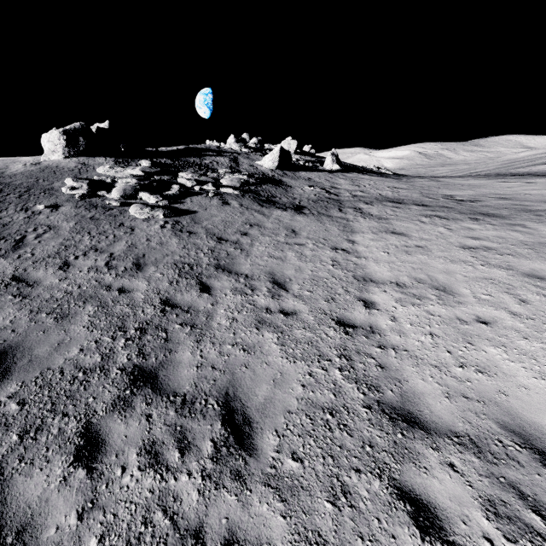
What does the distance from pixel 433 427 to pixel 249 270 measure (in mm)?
5723

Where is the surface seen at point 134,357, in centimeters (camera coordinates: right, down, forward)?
(-255, 156, 503)

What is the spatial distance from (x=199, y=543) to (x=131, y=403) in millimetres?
2161

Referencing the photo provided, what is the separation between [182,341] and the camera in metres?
5.48

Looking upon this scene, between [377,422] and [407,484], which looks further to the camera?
[377,422]

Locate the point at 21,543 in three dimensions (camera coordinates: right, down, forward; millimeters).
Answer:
(-2561, 2753, 2783)

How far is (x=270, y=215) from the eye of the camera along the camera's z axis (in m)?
13.2

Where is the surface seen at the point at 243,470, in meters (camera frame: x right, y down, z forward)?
(-0.37, 2.47, 3.41)

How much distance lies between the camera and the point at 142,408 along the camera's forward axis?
4168mm

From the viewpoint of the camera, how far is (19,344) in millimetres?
5145

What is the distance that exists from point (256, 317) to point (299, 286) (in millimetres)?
1746

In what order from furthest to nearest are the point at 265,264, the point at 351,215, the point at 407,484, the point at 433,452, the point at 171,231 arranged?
1. the point at 351,215
2. the point at 171,231
3. the point at 265,264
4. the point at 433,452
5. the point at 407,484

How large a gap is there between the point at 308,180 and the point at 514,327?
18918 mm

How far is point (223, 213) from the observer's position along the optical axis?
12805 millimetres

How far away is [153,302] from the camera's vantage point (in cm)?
657

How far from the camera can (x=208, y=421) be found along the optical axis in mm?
3986

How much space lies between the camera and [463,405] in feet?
13.6

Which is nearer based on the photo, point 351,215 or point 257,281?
point 257,281

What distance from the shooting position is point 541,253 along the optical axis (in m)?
8.00

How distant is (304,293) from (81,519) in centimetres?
545

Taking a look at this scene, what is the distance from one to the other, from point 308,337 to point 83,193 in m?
13.3

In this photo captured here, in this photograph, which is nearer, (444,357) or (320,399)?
(320,399)

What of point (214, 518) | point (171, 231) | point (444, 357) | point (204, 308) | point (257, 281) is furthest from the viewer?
point (171, 231)
